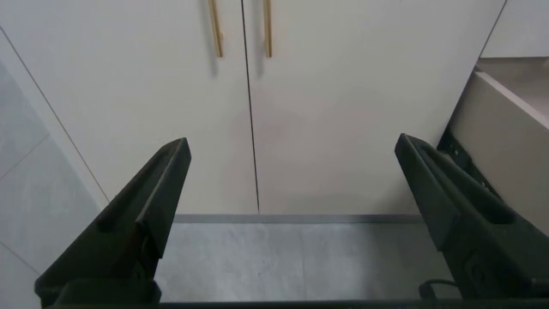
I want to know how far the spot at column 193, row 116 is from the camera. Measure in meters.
0.525 m
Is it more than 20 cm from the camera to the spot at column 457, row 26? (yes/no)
Yes
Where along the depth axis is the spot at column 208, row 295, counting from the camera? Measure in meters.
0.697 m
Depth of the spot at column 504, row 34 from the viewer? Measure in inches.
16.4 in
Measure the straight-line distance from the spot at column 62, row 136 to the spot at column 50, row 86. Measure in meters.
0.119 m
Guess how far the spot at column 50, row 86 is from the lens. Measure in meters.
0.489 m
